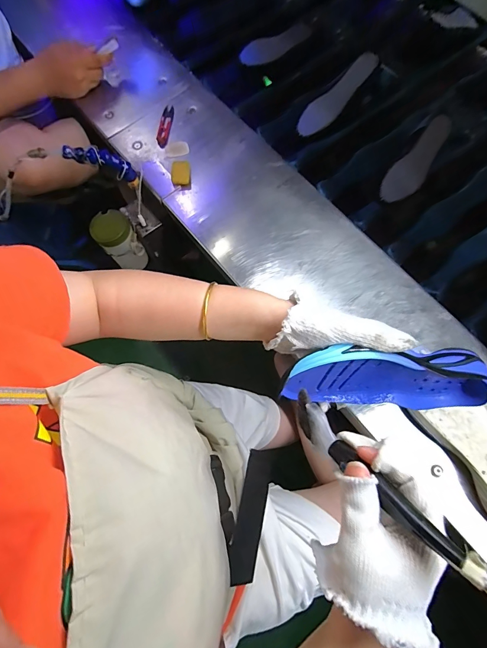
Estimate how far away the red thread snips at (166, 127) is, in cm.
68.1
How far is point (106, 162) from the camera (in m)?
0.579
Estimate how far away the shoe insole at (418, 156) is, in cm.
63.9
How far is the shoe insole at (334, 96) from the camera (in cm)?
70.4
